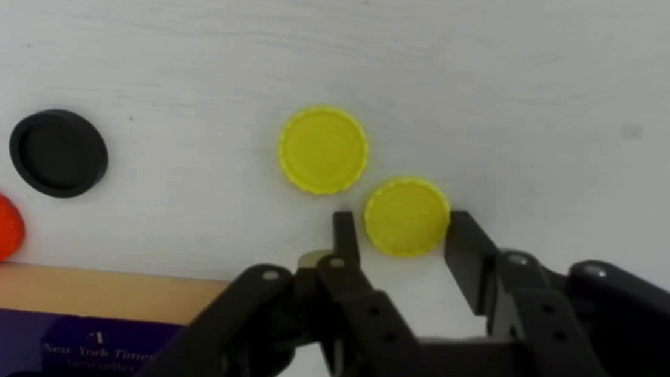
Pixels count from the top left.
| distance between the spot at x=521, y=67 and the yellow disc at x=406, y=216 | 6.3 cm |
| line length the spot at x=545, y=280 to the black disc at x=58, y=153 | 16.2 cm |
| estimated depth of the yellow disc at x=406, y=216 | 16.3 cm |
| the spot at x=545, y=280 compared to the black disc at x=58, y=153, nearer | the spot at x=545, y=280 |
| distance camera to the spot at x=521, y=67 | 14.7 cm |
